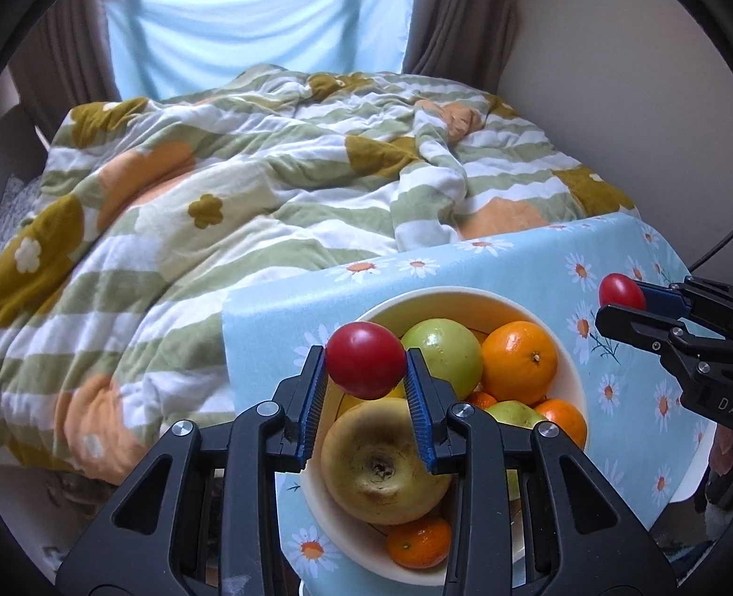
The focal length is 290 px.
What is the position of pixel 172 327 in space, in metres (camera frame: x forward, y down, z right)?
(0.359, 0.048, -0.286)

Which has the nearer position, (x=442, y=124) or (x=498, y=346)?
(x=498, y=346)

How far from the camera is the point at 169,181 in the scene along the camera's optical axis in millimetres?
462

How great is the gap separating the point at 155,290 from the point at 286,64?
1.114 metres

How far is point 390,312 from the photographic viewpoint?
182 mm

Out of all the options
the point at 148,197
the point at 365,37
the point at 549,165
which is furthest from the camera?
the point at 365,37

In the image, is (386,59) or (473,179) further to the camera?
(386,59)

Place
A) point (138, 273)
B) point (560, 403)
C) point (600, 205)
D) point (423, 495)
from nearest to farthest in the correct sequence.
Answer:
point (423, 495) → point (560, 403) → point (138, 273) → point (600, 205)

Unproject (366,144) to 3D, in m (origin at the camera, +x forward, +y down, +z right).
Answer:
(0.538, -0.314, 0.000)

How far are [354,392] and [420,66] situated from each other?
1.414 metres

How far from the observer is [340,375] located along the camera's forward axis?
0.351ft

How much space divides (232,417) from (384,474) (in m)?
0.270

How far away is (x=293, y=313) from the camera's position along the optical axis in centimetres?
21.3

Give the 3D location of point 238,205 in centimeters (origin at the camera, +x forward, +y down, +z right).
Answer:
(46.8, -16.3, -23.1)

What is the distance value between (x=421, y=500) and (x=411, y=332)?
0.092 metres

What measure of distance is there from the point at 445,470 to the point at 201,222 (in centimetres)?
51.5

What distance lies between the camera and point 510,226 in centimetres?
47.4

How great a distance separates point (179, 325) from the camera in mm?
356

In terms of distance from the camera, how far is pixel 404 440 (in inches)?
4.54

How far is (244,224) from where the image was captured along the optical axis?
0.479 m

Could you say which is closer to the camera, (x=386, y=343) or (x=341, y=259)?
(x=386, y=343)

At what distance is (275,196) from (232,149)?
0.681 feet

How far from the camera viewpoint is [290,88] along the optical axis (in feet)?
2.284
